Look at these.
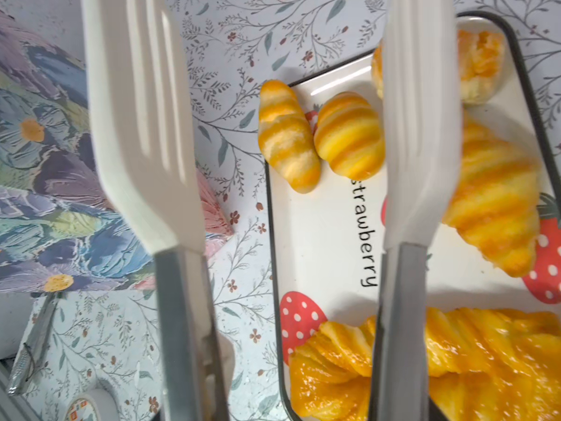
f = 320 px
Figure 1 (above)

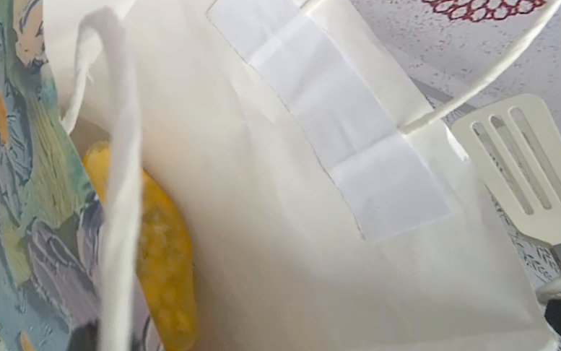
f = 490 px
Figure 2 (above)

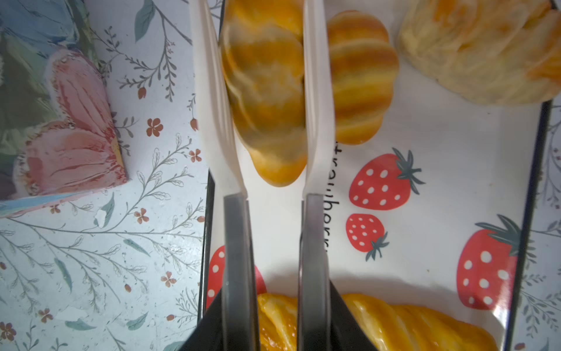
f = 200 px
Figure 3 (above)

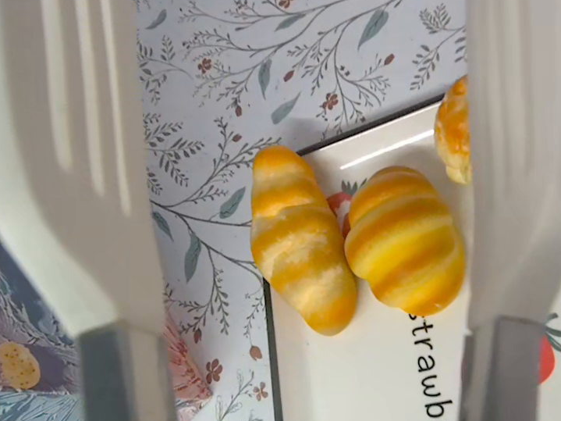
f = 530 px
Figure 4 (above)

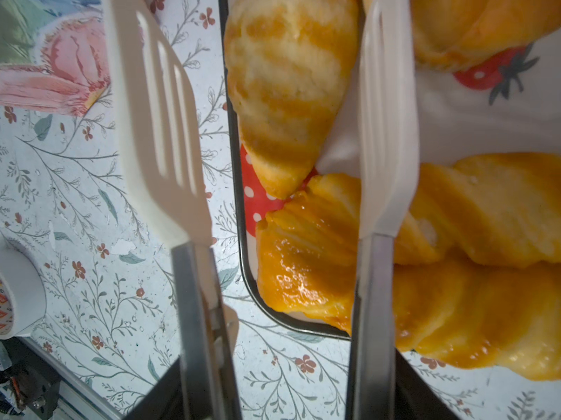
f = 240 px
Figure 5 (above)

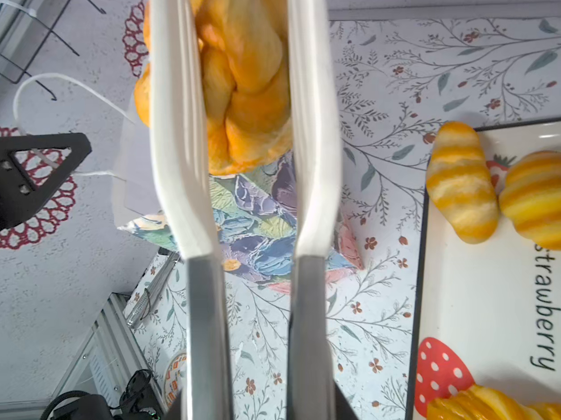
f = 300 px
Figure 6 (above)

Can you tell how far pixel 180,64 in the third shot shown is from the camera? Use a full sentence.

The camera sees pixel 180,64 in the third shot shown at a depth of 178 mm.

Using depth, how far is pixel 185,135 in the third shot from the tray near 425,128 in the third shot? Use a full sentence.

The vector from pixel 185,135 in the third shot to the tray near 425,128 in the third shot has a length of 214 mm.

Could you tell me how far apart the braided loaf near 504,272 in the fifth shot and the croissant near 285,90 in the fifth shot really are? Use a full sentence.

Between the braided loaf near 504,272 in the fifth shot and the croissant near 285,90 in the fifth shot, the distance is 127 mm.

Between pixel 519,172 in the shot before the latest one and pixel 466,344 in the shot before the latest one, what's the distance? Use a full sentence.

The real-world distance between pixel 519,172 in the shot before the latest one and pixel 466,344 in the shot before the latest one is approximately 74 mm.

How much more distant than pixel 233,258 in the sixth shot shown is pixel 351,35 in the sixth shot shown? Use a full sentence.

The distance from the camera to pixel 351,35 in the sixth shot shown exceeds that to pixel 233,258 in the sixth shot shown by 250 mm.

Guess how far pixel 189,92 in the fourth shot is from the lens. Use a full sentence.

The camera sees pixel 189,92 in the fourth shot at a depth of 498 mm.

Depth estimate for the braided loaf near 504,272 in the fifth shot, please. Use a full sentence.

The braided loaf near 504,272 in the fifth shot lies at roughly 103 mm from the camera.

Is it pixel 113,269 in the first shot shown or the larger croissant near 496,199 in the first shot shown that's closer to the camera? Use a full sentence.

Comparing pixel 113,269 in the first shot shown and the larger croissant near 496,199 in the first shot shown, the smaller distance from the camera belongs to the larger croissant near 496,199 in the first shot shown.

